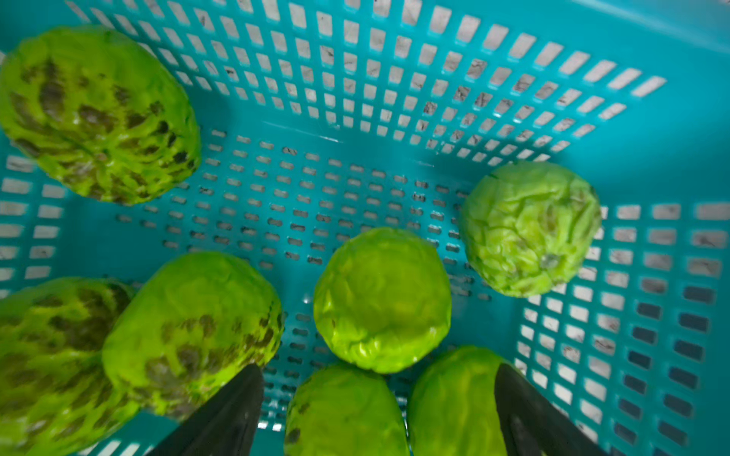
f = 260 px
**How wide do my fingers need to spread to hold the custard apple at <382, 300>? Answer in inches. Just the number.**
2.7

